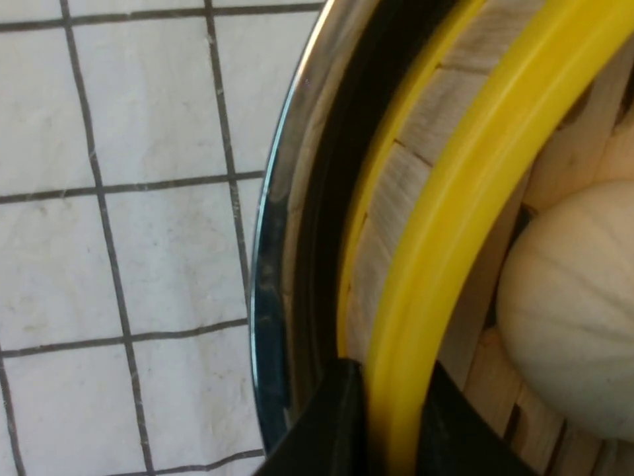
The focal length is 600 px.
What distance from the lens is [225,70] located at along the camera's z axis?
0.186 m

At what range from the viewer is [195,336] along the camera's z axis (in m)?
0.198

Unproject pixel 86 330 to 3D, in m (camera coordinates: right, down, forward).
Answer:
(-0.072, 0.029, 0.195)

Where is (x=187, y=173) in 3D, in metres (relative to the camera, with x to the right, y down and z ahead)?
(-0.040, -0.020, 0.190)

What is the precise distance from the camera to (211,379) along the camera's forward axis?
0.199 metres

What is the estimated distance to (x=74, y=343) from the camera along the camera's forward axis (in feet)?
0.643

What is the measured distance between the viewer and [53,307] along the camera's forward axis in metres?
0.194

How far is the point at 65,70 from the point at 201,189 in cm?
5.1

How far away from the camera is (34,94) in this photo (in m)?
0.183

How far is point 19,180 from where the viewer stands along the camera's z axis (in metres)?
0.187

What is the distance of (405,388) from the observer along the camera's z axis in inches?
3.23

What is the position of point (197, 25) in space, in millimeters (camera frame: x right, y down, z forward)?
(-35, -63, 183)

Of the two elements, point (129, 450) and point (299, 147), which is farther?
point (129, 450)

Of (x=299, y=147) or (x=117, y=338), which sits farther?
(x=117, y=338)

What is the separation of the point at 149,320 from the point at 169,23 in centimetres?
9.1

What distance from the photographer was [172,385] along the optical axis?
0.654 feet

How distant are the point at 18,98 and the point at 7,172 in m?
0.022

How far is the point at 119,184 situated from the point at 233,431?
88mm

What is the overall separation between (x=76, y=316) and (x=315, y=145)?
0.113 m

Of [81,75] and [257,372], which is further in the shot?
[81,75]

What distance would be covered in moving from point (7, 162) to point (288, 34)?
91 mm
